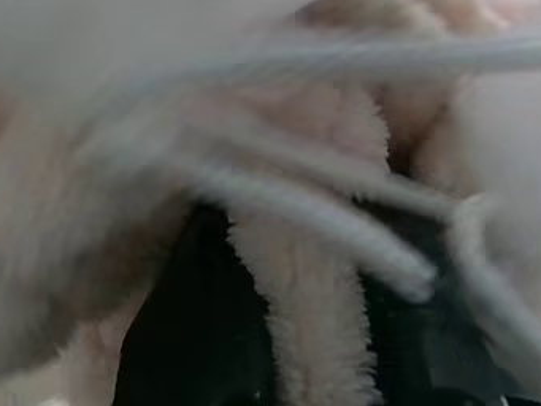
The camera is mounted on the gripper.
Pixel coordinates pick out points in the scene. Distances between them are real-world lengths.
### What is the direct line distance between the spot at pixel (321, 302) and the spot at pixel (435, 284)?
Around 11 millimeters

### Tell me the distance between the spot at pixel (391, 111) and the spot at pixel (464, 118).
Around 10 millimeters

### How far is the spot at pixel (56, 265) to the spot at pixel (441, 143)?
Around 46 millimeters

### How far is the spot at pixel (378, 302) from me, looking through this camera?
Around 63 millimeters

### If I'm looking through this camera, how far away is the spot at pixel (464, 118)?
Around 76 millimeters

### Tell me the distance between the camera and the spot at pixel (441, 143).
Around 74 millimeters

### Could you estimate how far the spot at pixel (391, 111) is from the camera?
Around 73 millimeters

